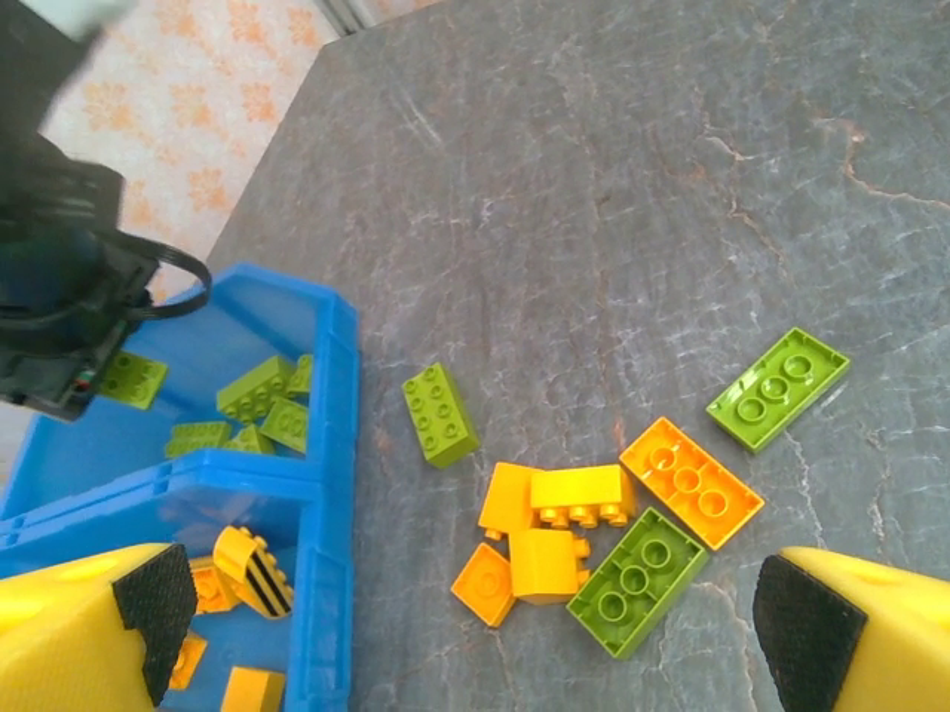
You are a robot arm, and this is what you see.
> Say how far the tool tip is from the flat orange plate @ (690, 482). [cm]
22.0
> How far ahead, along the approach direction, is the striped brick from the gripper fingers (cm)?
18.3
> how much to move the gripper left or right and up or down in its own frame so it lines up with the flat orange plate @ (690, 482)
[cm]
right by 10.5; down by 10.7
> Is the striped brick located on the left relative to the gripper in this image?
Yep.
